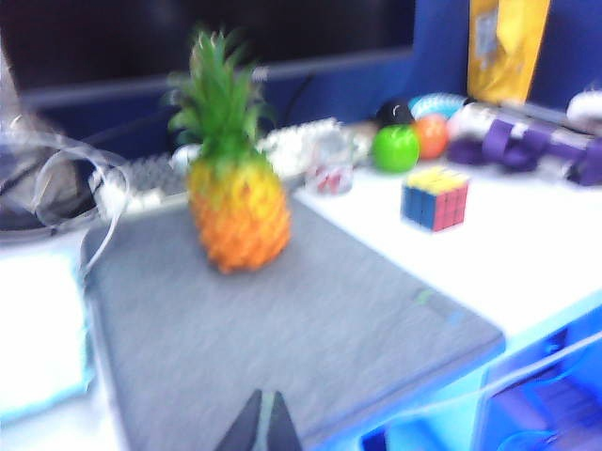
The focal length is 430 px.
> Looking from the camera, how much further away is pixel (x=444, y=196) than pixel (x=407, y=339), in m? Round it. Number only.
0.19
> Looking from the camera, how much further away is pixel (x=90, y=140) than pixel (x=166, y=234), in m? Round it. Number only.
0.16
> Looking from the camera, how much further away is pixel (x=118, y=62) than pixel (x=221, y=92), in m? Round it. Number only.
0.16
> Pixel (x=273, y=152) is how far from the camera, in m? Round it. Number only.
0.71
